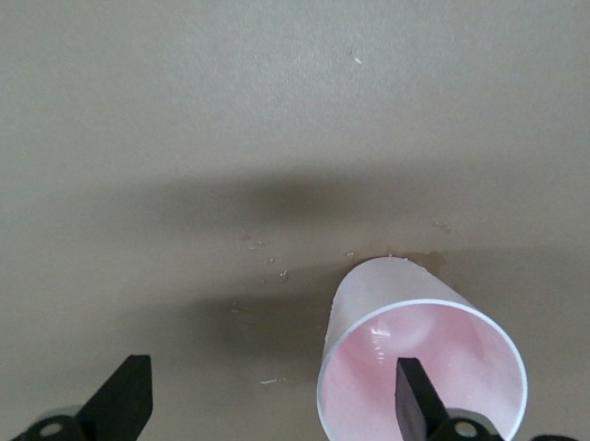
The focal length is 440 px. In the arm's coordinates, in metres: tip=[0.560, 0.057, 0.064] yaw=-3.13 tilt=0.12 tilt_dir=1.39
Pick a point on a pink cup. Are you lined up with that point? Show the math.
Pink cup: pixel (477, 356)
Going straight down, the gripper lands at: (286, 290)
Offset right in the image ≈ 0.087 m
Offset up in the image ≈ -0.013 m
Image right, in the arm's axes = (cos(yaw), sin(yaw)) = (cos(-3.13), sin(-3.13)) = (-1.000, -0.012)
Image up, in the arm's axes = (-sin(yaw), cos(yaw)) = (0.012, -1.000)
Move = offset right · image right + offset up · image up = 0.087 · (-1.000, -0.012) + (-0.013) · (0.012, -1.000) = (-0.087, 0.012) m
New position = tip + move = (0.560, 0.057) + (-0.087, 0.012) = (0.473, 0.069) m
Length of the move = √((-0.087)² + 0.012²) = 0.088 m
Lined up (within 0.02 m)? 0.088 ≥ 0.02, so no
